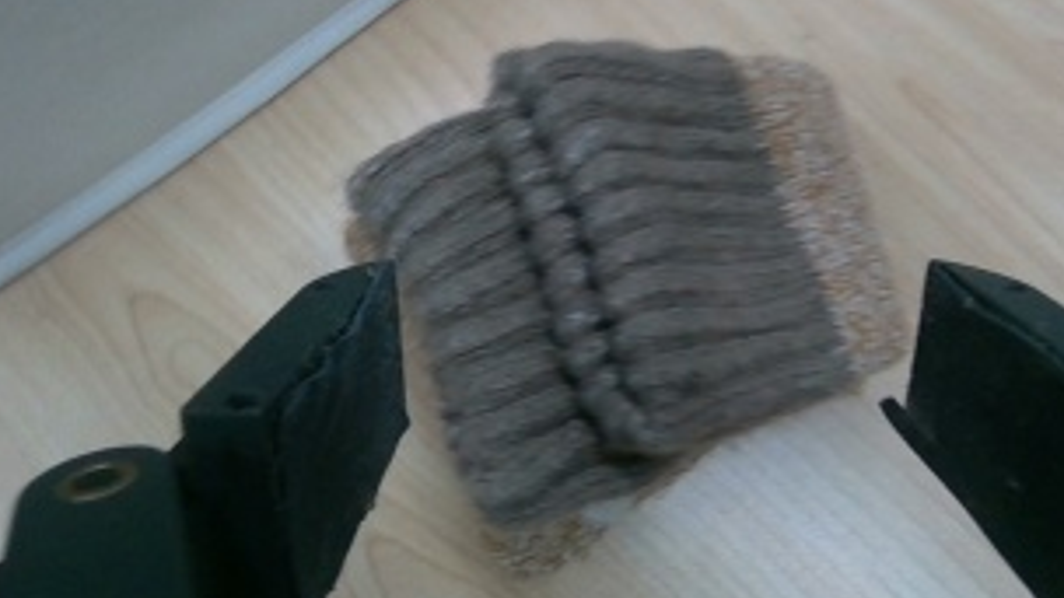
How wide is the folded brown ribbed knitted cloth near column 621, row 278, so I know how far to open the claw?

0.082 m

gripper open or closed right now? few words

open, jaws apart

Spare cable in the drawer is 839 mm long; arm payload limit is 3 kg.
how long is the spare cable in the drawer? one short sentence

The spare cable is 839 mm long.

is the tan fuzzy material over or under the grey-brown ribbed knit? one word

Under

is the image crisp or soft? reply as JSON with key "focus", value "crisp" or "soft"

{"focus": "soft"}

